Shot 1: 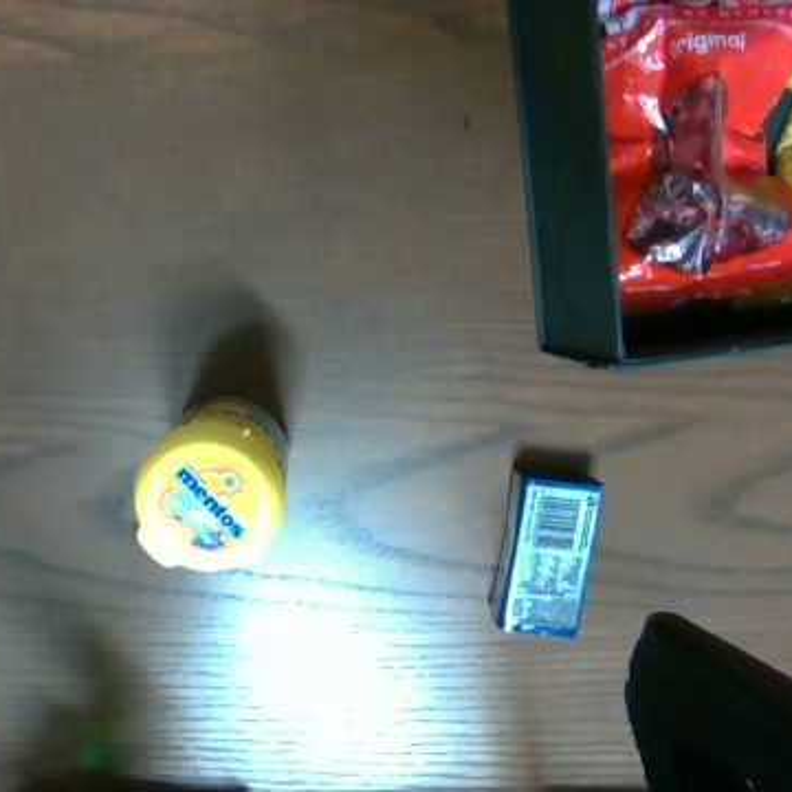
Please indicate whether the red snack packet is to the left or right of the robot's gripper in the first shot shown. right
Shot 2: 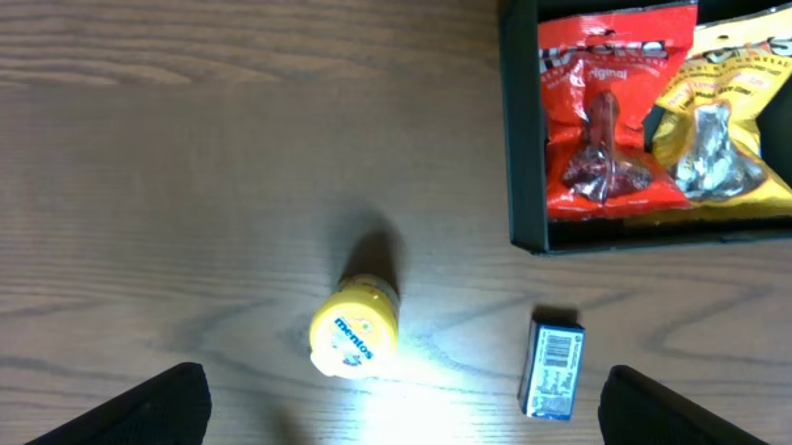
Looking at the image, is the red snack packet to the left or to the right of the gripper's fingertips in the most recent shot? right
